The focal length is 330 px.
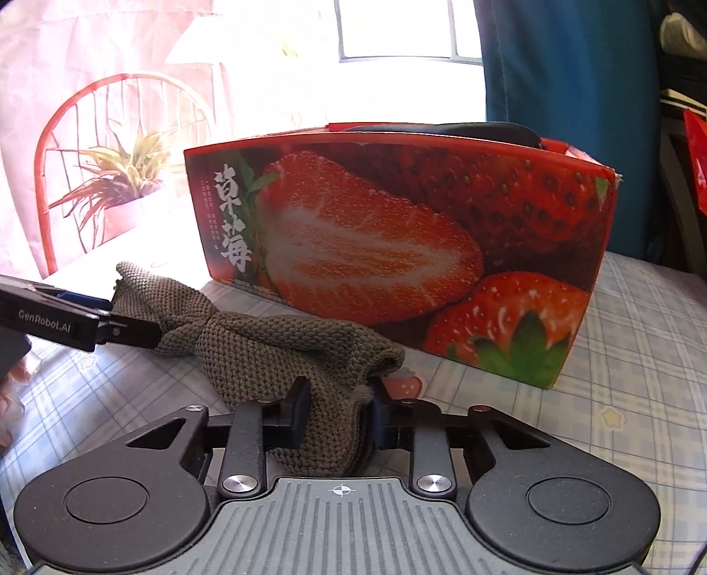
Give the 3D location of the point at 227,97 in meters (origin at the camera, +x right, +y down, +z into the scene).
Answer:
(-0.246, -0.472, 0.596)

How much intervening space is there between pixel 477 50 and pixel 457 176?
2.152 meters

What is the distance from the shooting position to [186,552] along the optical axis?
1.48 inches

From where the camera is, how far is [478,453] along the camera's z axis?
7.4 cm

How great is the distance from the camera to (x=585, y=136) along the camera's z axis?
0.985ft

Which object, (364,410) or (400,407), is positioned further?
(364,410)

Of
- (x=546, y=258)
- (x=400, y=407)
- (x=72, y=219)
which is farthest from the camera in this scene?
(x=72, y=219)

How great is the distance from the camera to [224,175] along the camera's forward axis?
0.726 feet

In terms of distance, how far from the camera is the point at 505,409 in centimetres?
15.8

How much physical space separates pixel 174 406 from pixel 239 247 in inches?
5.30

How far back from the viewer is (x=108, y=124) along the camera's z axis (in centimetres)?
40.5

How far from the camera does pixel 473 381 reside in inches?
7.02

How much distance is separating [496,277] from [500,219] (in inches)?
1.20

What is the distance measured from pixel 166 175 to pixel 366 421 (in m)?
0.625

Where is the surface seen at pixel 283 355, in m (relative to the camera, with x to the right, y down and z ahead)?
(-0.027, 0.023, 0.167)

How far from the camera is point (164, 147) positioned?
52.3 centimetres

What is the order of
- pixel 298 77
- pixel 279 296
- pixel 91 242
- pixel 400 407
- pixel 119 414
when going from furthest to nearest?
1. pixel 298 77
2. pixel 91 242
3. pixel 279 296
4. pixel 119 414
5. pixel 400 407

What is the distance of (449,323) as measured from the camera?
181 mm

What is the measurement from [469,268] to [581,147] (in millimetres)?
363

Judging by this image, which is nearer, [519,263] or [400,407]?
[400,407]

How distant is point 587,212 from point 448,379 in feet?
0.391

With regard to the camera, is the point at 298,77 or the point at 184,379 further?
the point at 298,77

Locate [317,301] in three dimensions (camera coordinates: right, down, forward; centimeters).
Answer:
(-1.4, -0.6, 23.3)
